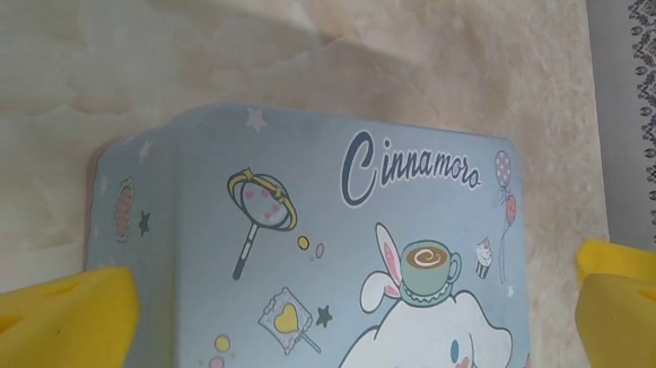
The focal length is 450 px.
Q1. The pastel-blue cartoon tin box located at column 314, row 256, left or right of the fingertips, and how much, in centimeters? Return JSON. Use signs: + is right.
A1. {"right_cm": -1.2}

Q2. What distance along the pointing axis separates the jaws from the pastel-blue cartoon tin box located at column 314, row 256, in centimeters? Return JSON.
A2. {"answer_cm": 2.4}

